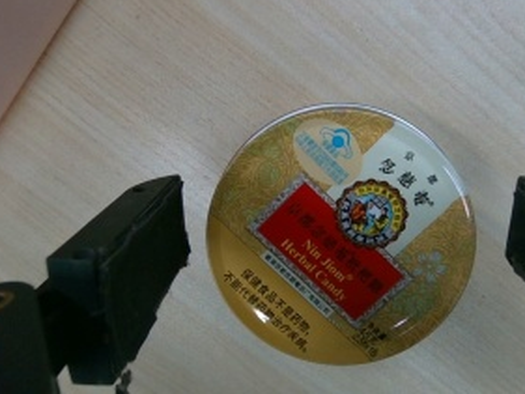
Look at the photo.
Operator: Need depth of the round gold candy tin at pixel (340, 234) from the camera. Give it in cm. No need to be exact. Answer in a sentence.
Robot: The distance between the lens and the round gold candy tin at pixel (340, 234) is 10 centimeters.
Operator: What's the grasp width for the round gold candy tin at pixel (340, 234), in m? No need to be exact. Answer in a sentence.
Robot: The width of the round gold candy tin at pixel (340, 234) is 0.07 meters.
